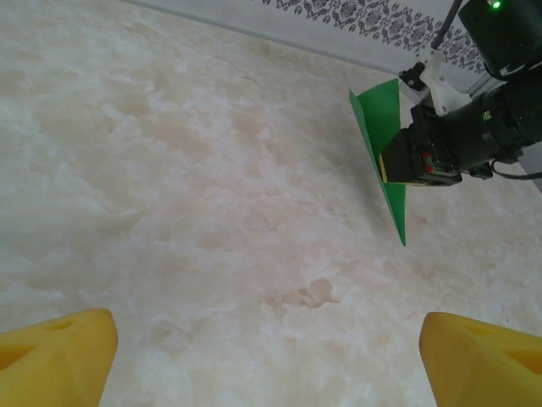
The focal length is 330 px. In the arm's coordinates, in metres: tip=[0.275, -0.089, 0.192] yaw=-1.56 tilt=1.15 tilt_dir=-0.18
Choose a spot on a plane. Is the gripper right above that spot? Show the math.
Plane: pixel (381, 119)
Going straight down, the gripper lands at: (160, 404)
Gap right in the picture ≈ 0.188 m
Gap up in the picture ≈ 0.301 m
Picture right, in the arm's axes = (cos(yaw), sin(yaw)) = (cos(-1.56), sin(-1.56)) = (0.011, -1.000)
Picture up, in the arm's axes = (-sin(yaw), cos(yaw)) = (1.000, 0.011)
Move = gap right × picture right + gap up × picture up = 0.188 × (0.011, -1.000) + 0.301 × (1.000, 0.011) = (0.303, -0.185) m
New position = tip + move = (0.275, -0.089) + (0.303, -0.185) = (0.578, -0.274) m
Length of the move = √(0.303² + (-0.185)²) = 0.355 m
Lined up (within 0.02 m)? 0.355 ≥ 0.02, so no
